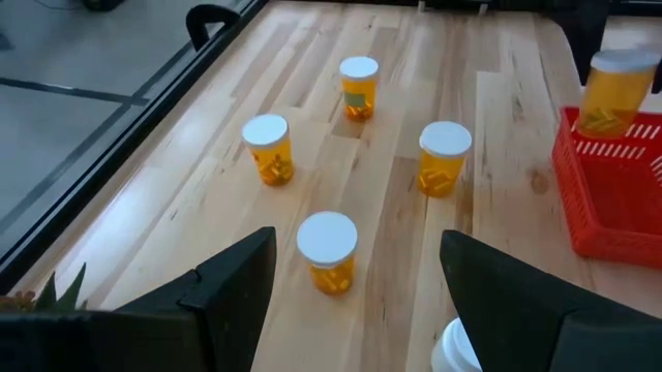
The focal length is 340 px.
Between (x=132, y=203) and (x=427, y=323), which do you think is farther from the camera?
(x=132, y=203)

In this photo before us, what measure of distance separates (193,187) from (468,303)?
0.343 m

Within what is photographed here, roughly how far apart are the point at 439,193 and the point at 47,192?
186.8 centimetres

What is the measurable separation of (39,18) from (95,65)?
116.0 centimetres

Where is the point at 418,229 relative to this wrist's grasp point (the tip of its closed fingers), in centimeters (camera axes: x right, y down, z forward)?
(7.1, 2.0, 21.0)

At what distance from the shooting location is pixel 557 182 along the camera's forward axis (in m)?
0.344

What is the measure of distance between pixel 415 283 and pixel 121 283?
0.266m

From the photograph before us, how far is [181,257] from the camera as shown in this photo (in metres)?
0.318

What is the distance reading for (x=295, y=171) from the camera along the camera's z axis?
37.9 centimetres

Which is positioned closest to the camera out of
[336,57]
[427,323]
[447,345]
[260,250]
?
[260,250]

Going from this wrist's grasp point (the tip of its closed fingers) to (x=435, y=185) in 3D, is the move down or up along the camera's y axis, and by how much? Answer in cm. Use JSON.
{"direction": "up", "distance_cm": 2.2}

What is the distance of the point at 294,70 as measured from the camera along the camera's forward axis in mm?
510

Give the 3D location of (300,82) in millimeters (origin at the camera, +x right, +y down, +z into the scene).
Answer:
(-48, -156, 489)

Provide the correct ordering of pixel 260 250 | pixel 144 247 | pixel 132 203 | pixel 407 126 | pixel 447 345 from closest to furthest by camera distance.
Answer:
pixel 260 250 → pixel 447 345 → pixel 144 247 → pixel 132 203 → pixel 407 126

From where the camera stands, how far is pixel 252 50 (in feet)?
1.828

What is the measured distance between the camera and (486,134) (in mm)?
395

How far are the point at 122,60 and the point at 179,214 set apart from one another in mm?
2464

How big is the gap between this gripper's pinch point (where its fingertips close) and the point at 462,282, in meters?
0.032

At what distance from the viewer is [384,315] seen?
272mm

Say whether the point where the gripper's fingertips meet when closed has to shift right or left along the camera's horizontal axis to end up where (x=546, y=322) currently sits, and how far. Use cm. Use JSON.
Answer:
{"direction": "right", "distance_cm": 3.0}

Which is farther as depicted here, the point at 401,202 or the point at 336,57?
the point at 336,57

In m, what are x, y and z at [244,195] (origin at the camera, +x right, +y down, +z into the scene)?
(-0.096, 0.008, 0.361)

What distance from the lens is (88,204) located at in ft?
1.208

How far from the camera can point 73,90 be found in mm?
2065

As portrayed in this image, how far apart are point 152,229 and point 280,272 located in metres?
0.147

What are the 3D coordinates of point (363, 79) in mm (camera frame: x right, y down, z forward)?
(34, -123, 377)

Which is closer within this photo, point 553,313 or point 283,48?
point 553,313
